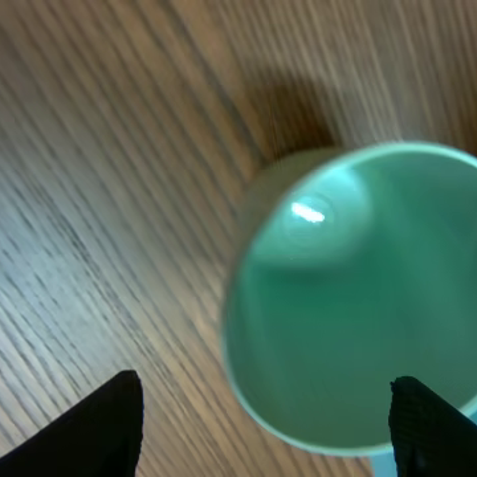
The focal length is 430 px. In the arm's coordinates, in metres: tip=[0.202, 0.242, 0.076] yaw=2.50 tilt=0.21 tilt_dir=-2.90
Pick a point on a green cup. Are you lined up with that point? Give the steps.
Green cup: at (384, 289)
Spot straight below the gripper: (260, 360)
Error right in the image: about 0.050 m
Error up in the image: about -0.001 m
Image right, in the arm's axes = (cos(yaw), sin(yaw)) = (cos(2.50), sin(2.50)) = (-0.801, 0.598)
Image up, in the arm's axes = (-sin(yaw), cos(yaw)) = (-0.598, -0.801)
Move = error right * image right + error up * image up = 0.050 * (-0.801, 0.598) + (-0.001) * (-0.598, -0.801) = (-0.039, 0.031) m
Goal = tip + move = (0.202, 0.242) + (-0.039, 0.031) = (0.163, 0.273) m
Length of the move = sqrt((-0.039)^2 + 0.031^2) = 0.050 m
Lined up (within 0.02 m)? 0.050 >= 0.02, so no
